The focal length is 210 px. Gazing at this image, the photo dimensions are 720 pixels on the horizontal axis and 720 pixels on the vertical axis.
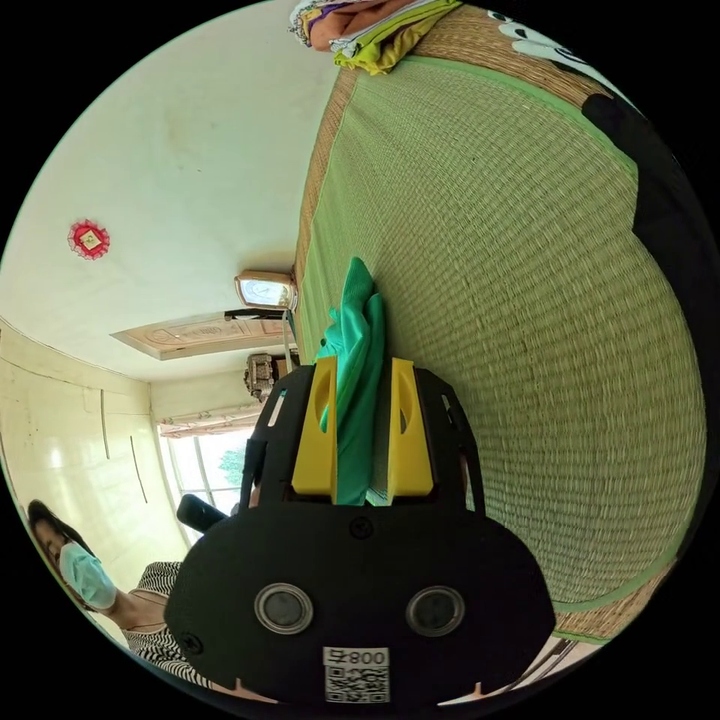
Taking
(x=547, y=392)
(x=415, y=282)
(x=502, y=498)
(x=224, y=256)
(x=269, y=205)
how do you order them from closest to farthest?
(x=547, y=392), (x=502, y=498), (x=415, y=282), (x=269, y=205), (x=224, y=256)

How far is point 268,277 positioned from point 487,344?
120.6cm

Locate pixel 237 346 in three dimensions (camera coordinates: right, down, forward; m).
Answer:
(-1.469, -0.225, 2.206)

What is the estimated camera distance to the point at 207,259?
82.4cm

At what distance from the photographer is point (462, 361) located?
144 millimetres

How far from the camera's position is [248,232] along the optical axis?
0.765 meters

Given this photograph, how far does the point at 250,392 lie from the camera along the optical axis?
8.091 feet

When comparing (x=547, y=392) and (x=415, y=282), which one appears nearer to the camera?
(x=547, y=392)

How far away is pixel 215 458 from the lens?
2.791 m

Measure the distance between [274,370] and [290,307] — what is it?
149.3 centimetres

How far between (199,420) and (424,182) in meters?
3.736

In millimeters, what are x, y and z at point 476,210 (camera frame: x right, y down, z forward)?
(76, -103, 105)

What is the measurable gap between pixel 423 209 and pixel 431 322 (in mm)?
103

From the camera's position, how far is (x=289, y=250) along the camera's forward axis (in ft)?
3.165

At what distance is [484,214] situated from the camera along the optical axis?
0.332ft

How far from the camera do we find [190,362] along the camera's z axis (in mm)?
2206

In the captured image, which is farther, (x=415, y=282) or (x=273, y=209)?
(x=273, y=209)

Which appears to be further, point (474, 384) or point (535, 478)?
point (474, 384)

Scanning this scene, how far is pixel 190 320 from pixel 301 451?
6.306 ft

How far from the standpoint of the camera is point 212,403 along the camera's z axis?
9.119 feet

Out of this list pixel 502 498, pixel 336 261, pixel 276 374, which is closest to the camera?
pixel 502 498

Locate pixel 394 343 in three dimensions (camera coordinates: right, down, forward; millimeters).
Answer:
(35, -23, 227)

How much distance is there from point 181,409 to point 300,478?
3.892 m
